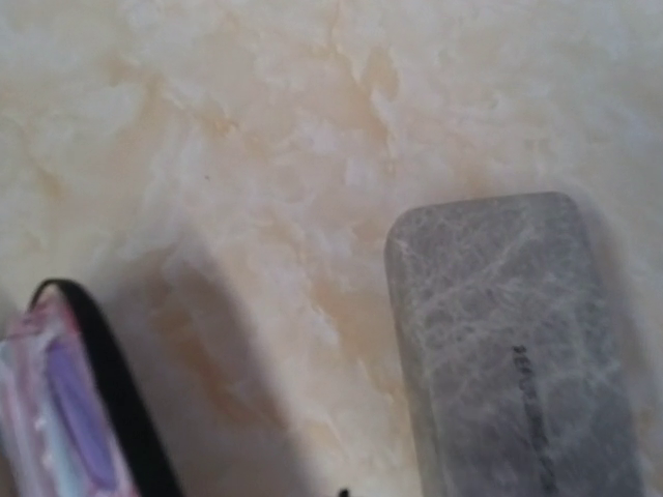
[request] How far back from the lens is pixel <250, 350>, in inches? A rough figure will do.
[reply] 7 inches
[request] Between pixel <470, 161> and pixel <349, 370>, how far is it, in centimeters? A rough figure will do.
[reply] 10 centimeters
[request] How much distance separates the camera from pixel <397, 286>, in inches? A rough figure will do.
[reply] 7 inches
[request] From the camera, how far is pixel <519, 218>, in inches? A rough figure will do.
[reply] 7 inches
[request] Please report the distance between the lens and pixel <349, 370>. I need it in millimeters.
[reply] 184 millimeters
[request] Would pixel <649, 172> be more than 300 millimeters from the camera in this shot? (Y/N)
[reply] N
